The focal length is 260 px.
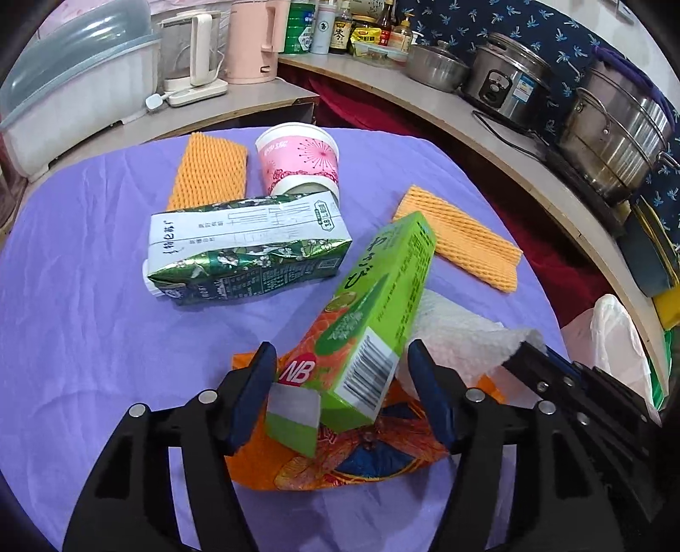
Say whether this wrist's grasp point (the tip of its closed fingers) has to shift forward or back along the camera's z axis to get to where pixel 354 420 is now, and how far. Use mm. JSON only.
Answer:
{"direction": "back", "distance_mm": 42}

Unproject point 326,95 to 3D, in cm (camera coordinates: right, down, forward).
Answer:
(-3.6, -44.2, 53.0)

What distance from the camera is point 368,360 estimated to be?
0.320 ft

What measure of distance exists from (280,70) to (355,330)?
77.1 cm

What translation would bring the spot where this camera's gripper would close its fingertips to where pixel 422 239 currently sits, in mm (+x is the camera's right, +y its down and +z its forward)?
(50, -57, 22)

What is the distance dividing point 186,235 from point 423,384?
0.456 feet

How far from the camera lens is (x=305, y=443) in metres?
0.090

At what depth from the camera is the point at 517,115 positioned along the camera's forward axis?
0.487 meters

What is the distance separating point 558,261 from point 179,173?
60.3 centimetres

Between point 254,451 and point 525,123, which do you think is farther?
point 525,123

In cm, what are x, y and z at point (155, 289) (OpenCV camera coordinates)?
(-11.8, 0.9, 13.6)

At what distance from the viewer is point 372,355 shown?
0.100 metres

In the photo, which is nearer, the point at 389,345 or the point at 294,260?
the point at 389,345

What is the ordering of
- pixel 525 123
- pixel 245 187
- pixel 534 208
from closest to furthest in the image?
1. pixel 245 187
2. pixel 534 208
3. pixel 525 123

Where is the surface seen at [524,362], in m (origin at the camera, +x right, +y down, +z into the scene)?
(0.090, 0.043, 0.100)

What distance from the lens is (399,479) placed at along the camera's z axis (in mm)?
115

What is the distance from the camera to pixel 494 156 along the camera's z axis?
345 mm

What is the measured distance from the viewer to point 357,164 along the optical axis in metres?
0.277

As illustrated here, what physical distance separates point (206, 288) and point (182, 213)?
4.8 cm

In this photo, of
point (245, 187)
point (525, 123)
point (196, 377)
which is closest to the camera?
point (196, 377)

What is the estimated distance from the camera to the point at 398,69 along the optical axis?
0.614m

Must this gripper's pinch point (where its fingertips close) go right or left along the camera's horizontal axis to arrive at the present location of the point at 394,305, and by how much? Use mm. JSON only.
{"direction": "right", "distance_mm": 25}

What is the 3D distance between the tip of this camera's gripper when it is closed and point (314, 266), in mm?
54

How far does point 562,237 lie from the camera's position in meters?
0.385

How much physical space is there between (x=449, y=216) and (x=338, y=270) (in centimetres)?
12.6

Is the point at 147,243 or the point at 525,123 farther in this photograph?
the point at 525,123

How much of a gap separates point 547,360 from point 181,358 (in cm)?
19.9
